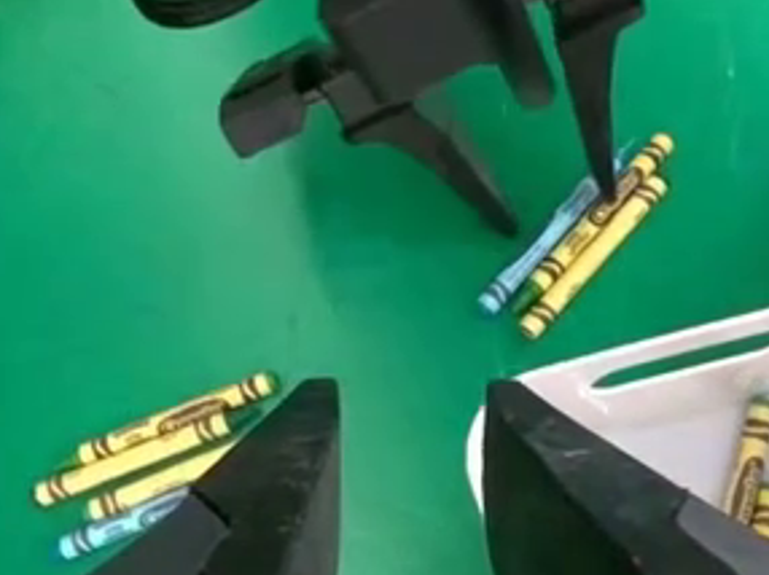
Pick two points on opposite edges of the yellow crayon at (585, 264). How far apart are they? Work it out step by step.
Real size ≈ 7.7 cm
Opposite edges: (524, 333), (661, 181)
Apparent size = √((661 - 524)² + (333 - 181)²) = 205 px
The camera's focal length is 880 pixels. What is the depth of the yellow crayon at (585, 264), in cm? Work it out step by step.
Distance = focal length · real size / apparent size = 880 · 7.7 / 205 = 33.1 cm
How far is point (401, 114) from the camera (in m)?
0.292
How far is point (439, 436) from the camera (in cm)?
31.1
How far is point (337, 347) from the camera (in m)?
0.331
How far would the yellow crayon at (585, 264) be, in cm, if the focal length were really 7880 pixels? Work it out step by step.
Distance = focal length · real size / apparent size = 7880 · 7.7 / 205 = 296.0 cm
